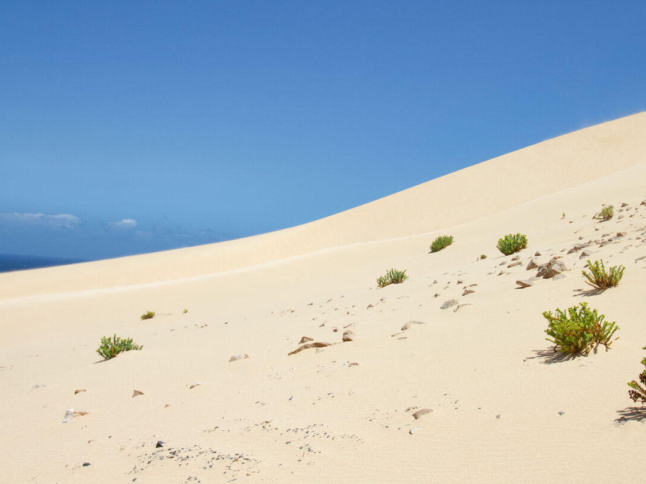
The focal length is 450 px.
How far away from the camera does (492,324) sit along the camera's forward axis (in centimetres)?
508

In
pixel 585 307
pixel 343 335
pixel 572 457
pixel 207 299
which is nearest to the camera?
pixel 572 457

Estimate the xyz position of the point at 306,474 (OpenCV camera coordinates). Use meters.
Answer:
(-0.09, 1.41, 2.74)

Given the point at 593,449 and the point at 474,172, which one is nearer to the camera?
the point at 593,449

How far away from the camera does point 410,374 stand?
13.7 feet

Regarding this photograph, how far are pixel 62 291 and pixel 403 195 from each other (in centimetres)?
2140

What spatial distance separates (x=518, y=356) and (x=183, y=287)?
1560 cm

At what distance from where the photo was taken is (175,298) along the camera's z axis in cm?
1596

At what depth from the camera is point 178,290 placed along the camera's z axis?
17335 mm

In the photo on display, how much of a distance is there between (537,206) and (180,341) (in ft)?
50.8

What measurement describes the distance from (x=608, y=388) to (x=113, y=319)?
1406 cm

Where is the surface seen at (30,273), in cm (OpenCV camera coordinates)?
(-1738, 188, 2858)

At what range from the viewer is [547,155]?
31.0 metres

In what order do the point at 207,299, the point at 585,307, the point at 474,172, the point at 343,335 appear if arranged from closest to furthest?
the point at 585,307
the point at 343,335
the point at 207,299
the point at 474,172

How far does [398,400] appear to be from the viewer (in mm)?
3675

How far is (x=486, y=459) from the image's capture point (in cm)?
254

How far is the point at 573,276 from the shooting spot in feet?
20.4

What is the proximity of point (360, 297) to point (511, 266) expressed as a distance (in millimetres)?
3155

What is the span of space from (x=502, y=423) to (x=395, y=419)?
79 centimetres

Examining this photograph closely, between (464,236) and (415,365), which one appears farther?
(464,236)

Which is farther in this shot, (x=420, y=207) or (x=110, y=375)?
(x=420, y=207)

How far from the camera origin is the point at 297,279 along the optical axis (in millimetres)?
15832

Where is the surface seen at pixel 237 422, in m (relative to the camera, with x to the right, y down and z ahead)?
(-0.70, 1.50, 3.80)
